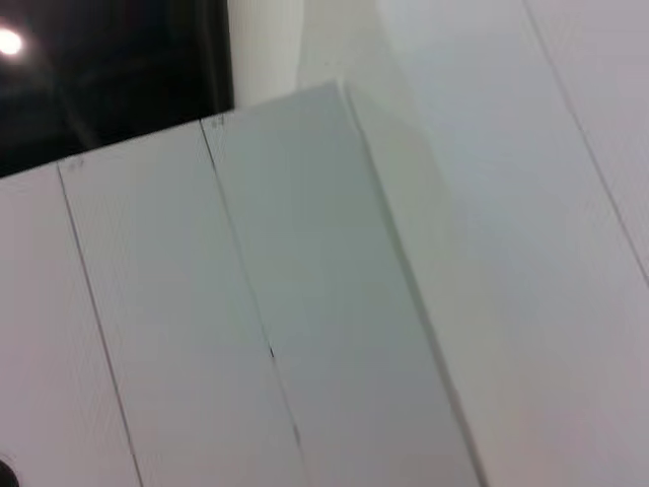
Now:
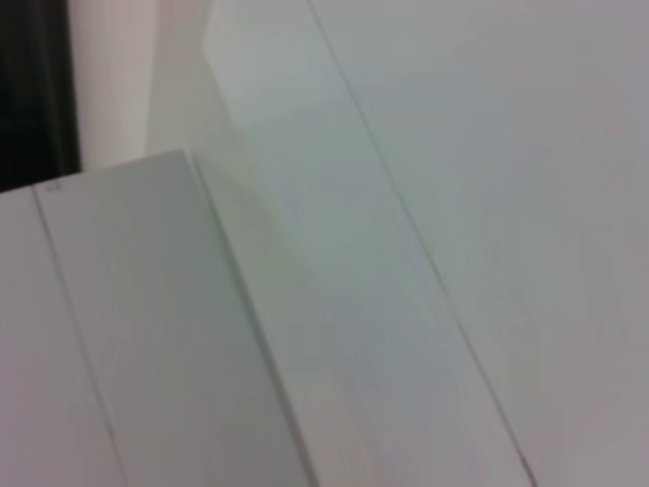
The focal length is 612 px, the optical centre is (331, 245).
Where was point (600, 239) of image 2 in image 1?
out of view
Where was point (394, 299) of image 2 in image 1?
[565, 234]
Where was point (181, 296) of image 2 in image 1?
[333, 227]
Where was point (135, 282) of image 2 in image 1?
[292, 213]
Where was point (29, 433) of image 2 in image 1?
[203, 346]
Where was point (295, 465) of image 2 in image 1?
[442, 392]
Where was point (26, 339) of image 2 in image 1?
[199, 262]
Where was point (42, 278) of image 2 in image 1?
[210, 207]
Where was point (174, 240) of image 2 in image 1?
[327, 173]
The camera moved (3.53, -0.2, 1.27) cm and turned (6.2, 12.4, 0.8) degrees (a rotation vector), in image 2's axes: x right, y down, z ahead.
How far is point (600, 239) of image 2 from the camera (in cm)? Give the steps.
Match in image 1: out of view, so can't triangulate
Depth ≈ 46.8 cm
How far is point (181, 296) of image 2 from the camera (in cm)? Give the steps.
Match in image 1: (333, 227)
Lens distortion: small
With the camera's turn undone = (333, 227) rotated by (-6.2, -12.4, -0.8) degrees = (198, 295)
Disparity in x = 198 - 181 = 17 px
Pixels from centre = 198 - 331 = -133 px
Depth = (focal length · move right - pixels from centre · move ahead) / disparity = (612 · 3.53 - (-133) · 1.27) / 17 = (2160.36 - (-168.91)) / 17 = 2329.27 / 17 = 137.0 cm
